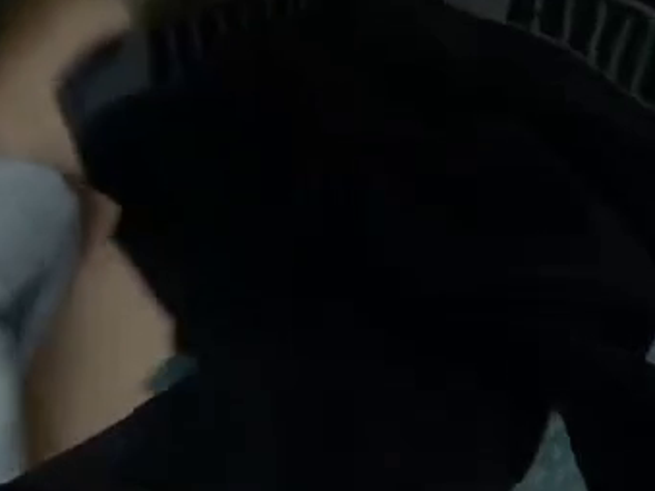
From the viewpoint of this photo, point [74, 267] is 263mm away.
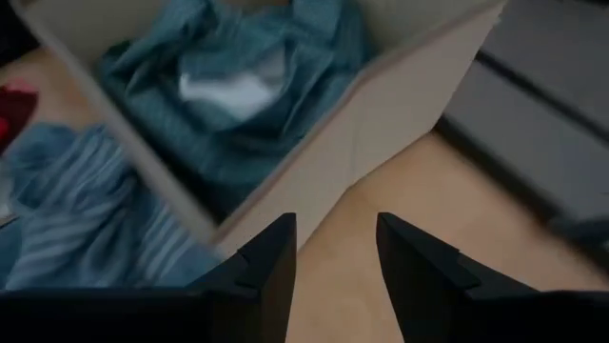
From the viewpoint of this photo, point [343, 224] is 367mm away.
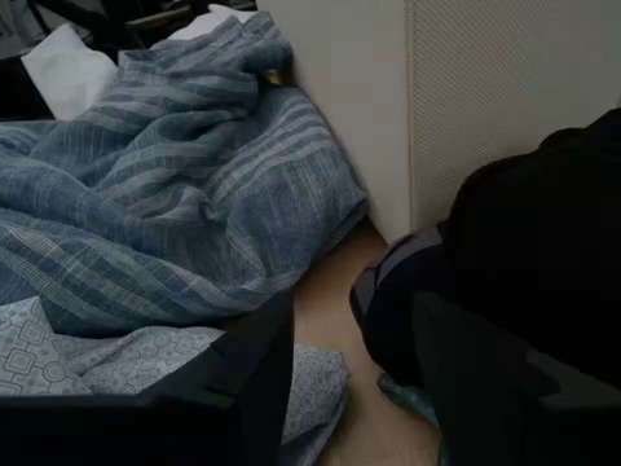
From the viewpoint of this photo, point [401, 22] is 146mm away.
